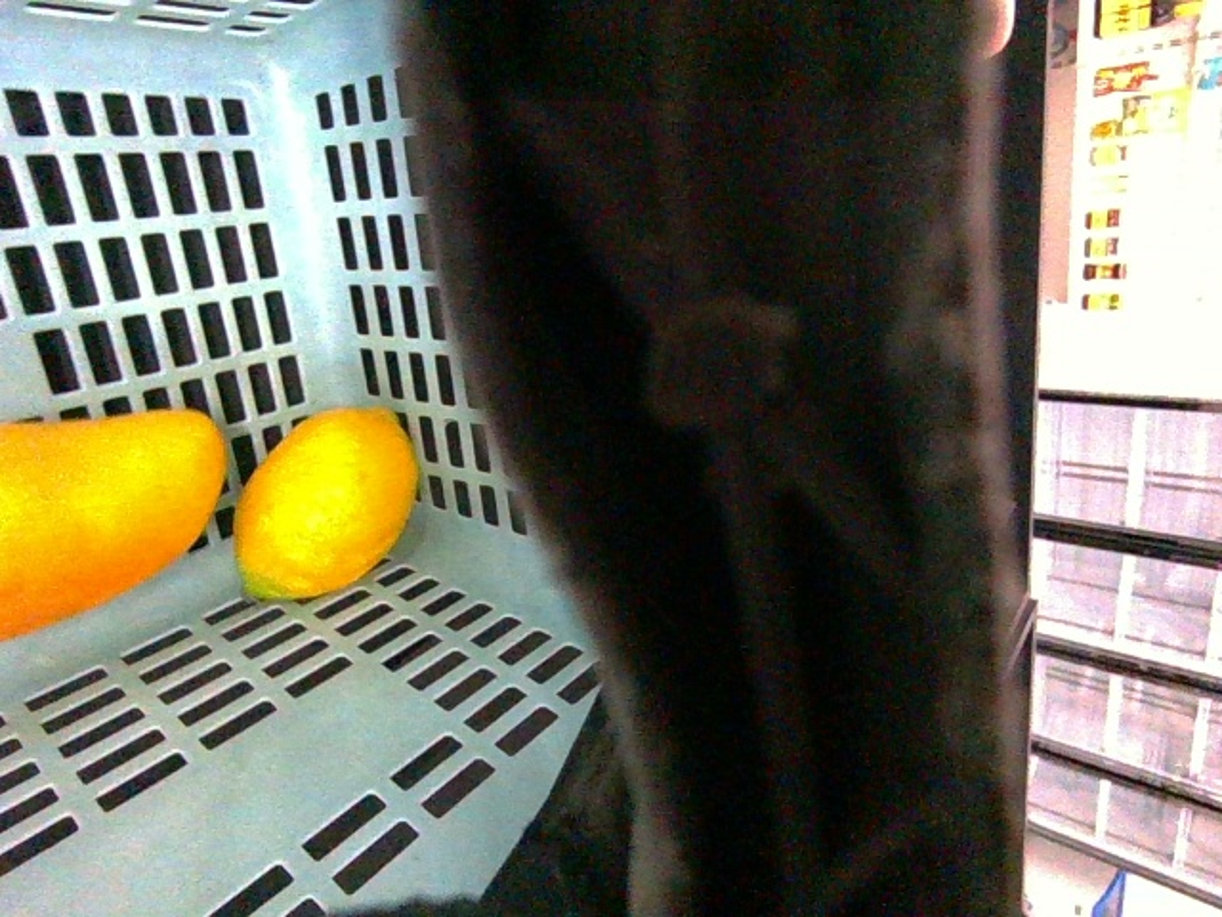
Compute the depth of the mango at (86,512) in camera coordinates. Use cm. 22.9
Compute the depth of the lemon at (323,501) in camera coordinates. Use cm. 28.5
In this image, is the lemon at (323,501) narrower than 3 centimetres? nope
